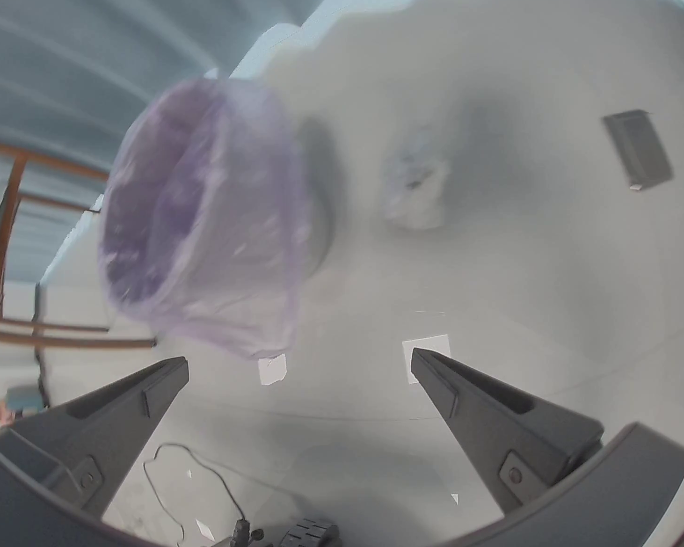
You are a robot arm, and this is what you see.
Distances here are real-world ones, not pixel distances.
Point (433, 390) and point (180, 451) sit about 712 mm from each other.
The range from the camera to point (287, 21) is 381 mm.
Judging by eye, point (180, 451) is 467 mm from the camera.
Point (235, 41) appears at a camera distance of 365 mm.
